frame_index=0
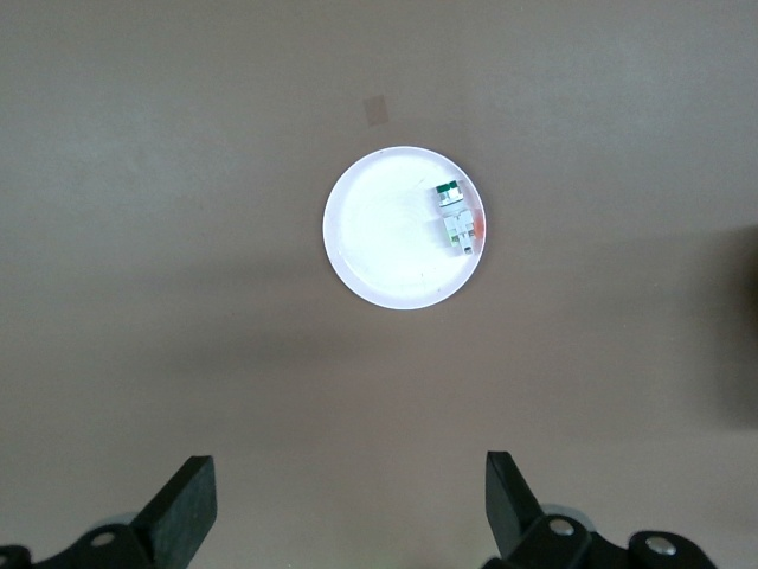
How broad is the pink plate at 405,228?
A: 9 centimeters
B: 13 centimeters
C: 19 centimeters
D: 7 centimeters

C

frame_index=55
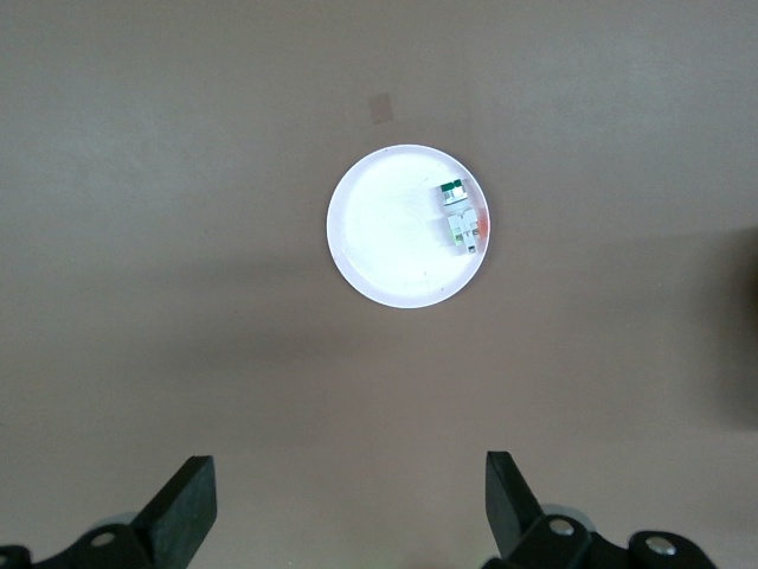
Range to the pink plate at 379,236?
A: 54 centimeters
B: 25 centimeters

A

